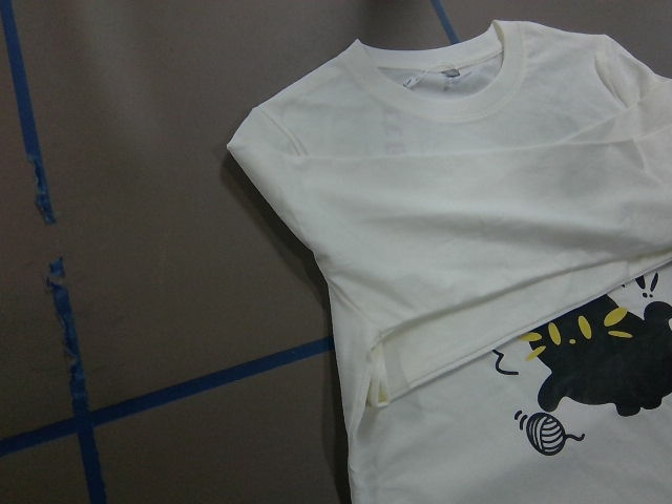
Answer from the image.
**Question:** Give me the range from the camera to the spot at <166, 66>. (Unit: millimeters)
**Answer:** 415

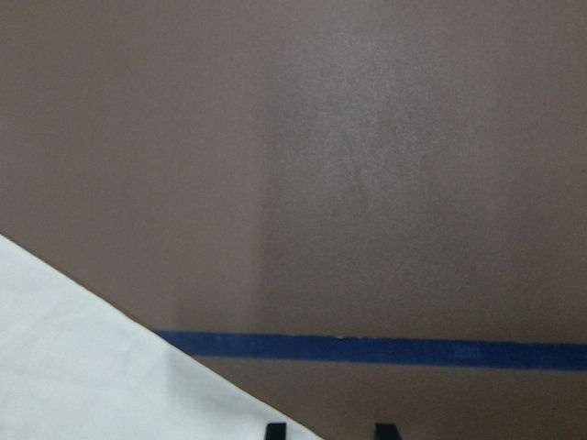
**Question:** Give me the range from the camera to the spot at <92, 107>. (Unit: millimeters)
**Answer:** 220

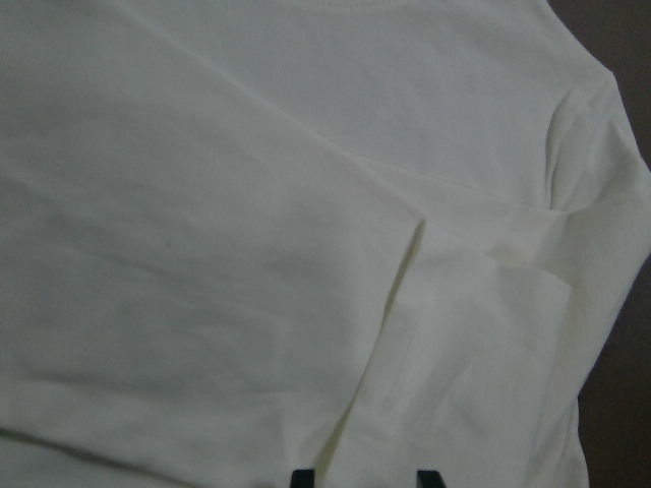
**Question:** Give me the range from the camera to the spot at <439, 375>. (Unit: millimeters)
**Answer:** 198

